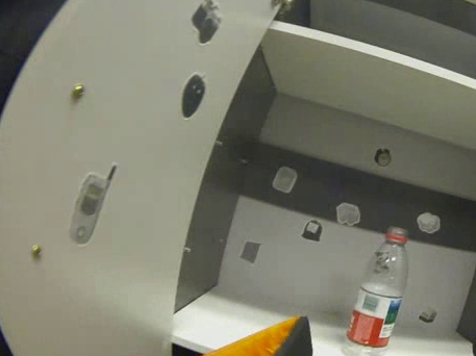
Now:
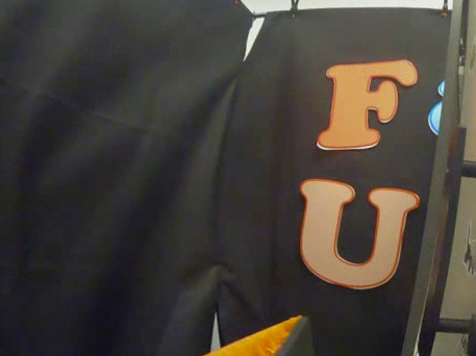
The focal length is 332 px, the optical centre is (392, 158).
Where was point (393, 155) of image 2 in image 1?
hidden
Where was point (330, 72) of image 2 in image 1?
hidden
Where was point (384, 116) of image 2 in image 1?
hidden
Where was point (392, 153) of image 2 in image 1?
hidden
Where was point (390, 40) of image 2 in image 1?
out of view
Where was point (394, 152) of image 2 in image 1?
hidden
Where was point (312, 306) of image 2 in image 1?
hidden
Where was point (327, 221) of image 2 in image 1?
hidden
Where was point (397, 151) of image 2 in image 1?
hidden
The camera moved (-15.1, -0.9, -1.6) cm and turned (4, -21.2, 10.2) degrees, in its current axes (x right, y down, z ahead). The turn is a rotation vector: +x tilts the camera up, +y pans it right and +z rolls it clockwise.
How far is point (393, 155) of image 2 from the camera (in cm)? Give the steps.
Same point in image 1: hidden, so can't triangulate
Depth by eye ≈ 84.1 cm
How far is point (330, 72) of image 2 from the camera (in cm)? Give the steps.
Same point in image 1: hidden, so can't triangulate
Depth by eye ≈ 93.1 cm
